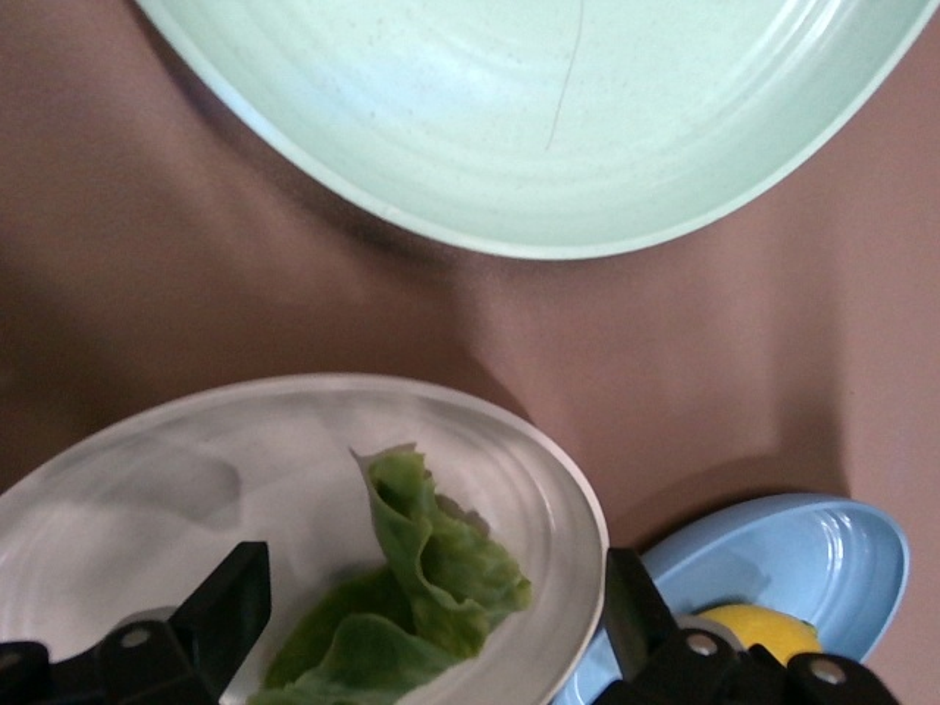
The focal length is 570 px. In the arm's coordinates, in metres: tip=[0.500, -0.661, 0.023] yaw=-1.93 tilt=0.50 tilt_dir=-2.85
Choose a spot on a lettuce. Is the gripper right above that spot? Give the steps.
Lettuce: pixel (426, 573)
Going straight down, the gripper lands at: (430, 549)
Error right in the picture ≈ -0.001 m
Error up in the picture ≈ -0.011 m
Picture right, in the arm's axes = (cos(yaw), sin(yaw)) = (cos(-1.93), sin(-1.93)) = (-0.352, -0.936)
Picture up, in the arm's axes = (-sin(yaw), cos(yaw)) = (0.936, -0.352)
Move = error right × picture right + error up × picture up = -0.001 × (-0.352, -0.936) + (-0.011) × (0.936, -0.352) = (-0.010, 0.005) m
Goal = tip + move = (0.500, -0.661) + (-0.010, 0.005) = (0.490, -0.656) m
Length of the move = √((-0.010)² + 0.005²) = 0.011 m
Lined up (within 0.02 m)? 0.011 < 0.02, so yes
